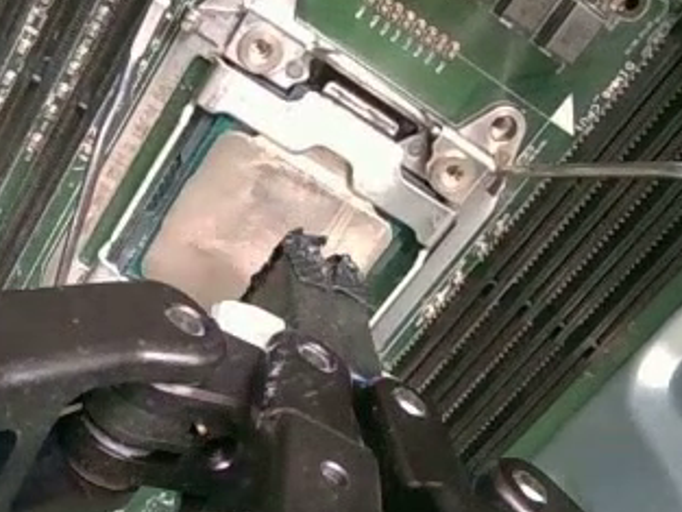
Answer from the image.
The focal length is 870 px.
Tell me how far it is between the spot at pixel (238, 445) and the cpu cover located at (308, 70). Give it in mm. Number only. 91
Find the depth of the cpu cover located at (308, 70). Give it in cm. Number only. 17.5
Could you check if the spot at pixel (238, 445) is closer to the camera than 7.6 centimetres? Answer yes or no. No.
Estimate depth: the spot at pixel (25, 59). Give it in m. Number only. 0.168
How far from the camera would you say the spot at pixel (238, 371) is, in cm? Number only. 11.6
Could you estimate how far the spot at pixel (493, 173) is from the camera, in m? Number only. 0.186
